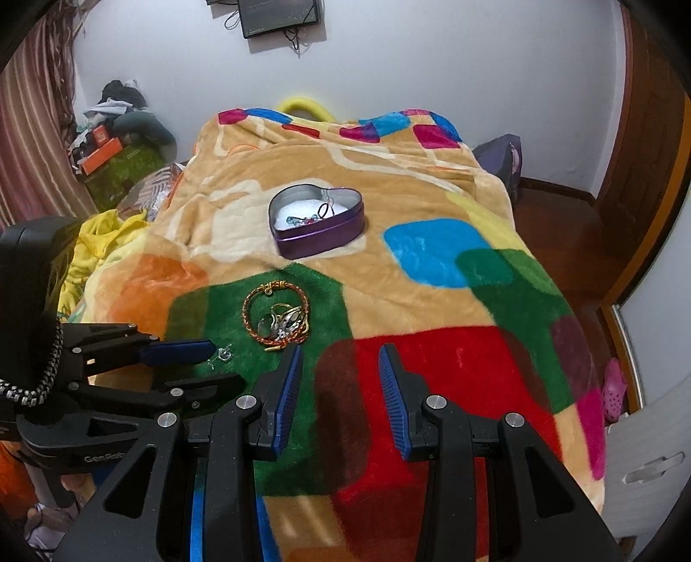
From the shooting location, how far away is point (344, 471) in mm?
118

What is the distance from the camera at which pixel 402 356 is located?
159 mm

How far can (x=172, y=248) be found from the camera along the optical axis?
0.252 meters

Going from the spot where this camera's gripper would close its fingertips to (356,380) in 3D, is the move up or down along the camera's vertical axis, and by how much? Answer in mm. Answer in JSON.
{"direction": "down", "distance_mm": 21}

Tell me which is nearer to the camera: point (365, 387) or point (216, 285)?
point (365, 387)

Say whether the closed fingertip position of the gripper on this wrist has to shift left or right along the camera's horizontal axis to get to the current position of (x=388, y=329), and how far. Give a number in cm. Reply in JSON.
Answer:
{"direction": "right", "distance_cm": 3.3}

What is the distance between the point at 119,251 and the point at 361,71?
1346 mm

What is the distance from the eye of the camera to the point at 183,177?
58.3 centimetres

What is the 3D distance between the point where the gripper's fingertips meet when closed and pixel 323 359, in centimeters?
4.2

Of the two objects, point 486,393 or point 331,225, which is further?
point 331,225

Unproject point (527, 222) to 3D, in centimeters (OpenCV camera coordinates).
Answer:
(101.6, -33.8, 113.3)

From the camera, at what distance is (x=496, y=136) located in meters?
1.151

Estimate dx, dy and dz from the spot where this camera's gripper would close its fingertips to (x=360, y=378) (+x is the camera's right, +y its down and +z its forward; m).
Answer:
(0.013, 0.019, 0.026)

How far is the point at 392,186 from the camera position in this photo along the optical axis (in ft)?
1.060

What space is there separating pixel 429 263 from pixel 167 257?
0.264 m

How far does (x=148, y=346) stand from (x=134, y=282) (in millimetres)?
98

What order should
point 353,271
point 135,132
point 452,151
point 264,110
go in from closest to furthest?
point 353,271
point 452,151
point 264,110
point 135,132

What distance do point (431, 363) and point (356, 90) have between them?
1.431 meters

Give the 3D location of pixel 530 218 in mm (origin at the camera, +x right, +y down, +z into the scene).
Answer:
(1068, -372, 1152)

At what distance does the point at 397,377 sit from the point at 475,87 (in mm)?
1550

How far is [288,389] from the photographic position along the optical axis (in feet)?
0.286

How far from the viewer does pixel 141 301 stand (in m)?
0.188

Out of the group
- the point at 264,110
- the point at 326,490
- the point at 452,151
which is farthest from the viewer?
the point at 264,110

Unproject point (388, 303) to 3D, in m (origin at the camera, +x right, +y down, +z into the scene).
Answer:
(0.036, 0.012, 0.186)

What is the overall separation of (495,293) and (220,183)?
0.408 m

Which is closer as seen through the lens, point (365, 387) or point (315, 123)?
point (365, 387)

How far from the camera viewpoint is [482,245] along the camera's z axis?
23.6 cm
